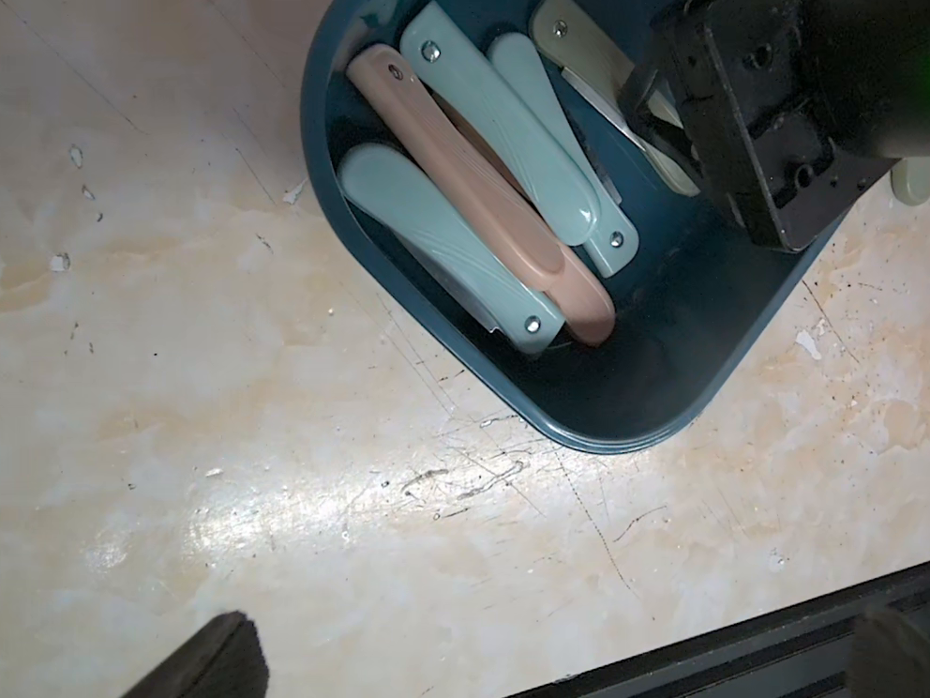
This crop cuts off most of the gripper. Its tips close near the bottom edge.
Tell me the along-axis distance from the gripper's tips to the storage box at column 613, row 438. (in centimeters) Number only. 10.1
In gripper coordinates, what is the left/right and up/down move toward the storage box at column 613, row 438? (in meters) right: 0.022 / down: 0.040
